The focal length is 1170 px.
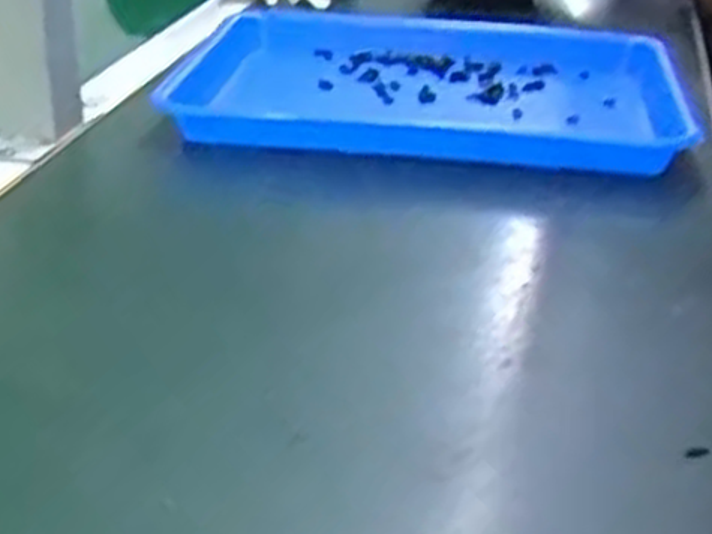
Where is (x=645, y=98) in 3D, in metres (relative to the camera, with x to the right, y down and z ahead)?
(0.199, -0.116, 0.799)

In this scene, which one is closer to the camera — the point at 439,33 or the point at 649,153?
the point at 649,153

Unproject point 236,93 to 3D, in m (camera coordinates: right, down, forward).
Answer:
(-0.080, -0.116, 0.786)

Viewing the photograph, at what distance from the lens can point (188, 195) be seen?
74.8 centimetres

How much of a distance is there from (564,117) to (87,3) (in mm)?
656

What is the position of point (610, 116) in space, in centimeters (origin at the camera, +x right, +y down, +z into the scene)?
(17.0, -10.0, 77.5)

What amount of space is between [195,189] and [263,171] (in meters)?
0.05

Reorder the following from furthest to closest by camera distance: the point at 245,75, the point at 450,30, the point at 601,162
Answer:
the point at 450,30, the point at 245,75, the point at 601,162

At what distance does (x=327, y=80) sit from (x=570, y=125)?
17.7 centimetres

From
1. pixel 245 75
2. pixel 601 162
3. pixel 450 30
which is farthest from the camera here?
pixel 450 30

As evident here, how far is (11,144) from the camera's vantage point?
0.70 metres

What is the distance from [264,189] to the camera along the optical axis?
2.408 ft

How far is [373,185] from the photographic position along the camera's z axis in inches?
27.72

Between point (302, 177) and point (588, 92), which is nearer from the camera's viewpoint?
point (302, 177)

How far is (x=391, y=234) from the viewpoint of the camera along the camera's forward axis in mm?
714

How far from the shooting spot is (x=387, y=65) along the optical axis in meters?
0.87

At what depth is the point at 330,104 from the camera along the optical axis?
0.79 metres

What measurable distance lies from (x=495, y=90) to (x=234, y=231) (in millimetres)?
214

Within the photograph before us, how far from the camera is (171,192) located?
29.52 inches

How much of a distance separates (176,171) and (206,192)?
2.3 cm

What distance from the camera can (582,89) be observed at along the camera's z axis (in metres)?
0.82

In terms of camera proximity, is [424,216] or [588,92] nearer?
[424,216]

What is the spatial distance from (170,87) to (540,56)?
0.29 metres
